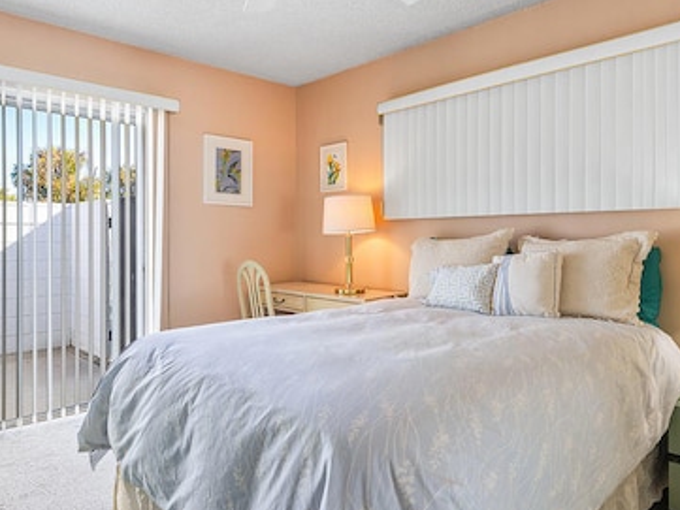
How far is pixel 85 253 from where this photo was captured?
3.51 metres

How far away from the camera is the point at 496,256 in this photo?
114 inches

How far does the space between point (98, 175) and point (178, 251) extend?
0.76 m

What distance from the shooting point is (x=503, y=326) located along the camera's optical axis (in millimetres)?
2103

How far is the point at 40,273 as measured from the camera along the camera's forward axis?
3268 millimetres

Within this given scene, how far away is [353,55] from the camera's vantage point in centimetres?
386

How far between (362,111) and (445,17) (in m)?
1.04

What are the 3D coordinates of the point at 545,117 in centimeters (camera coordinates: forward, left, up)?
(294, -117, 79)

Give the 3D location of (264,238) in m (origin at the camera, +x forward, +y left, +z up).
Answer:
(4.46, 0.64, 0.15)

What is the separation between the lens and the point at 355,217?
369 cm

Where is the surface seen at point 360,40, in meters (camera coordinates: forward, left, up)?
(3.56, -0.15, 1.48)

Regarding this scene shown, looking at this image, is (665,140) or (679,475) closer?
(679,475)

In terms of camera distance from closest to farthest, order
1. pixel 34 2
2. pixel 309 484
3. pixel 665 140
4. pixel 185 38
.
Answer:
1. pixel 309 484
2. pixel 665 140
3. pixel 34 2
4. pixel 185 38

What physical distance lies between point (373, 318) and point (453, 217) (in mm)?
1400

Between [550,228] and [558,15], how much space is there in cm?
121

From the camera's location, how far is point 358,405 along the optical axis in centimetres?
121

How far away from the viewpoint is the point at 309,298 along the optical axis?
12.2 ft

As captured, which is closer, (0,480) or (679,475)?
(679,475)

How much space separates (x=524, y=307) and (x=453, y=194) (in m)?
1.20

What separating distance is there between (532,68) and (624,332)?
1.62 metres

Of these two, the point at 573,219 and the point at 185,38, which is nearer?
the point at 573,219

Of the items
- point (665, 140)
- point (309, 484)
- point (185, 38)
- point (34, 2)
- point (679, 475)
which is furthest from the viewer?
point (185, 38)

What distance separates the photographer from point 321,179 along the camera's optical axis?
441 centimetres
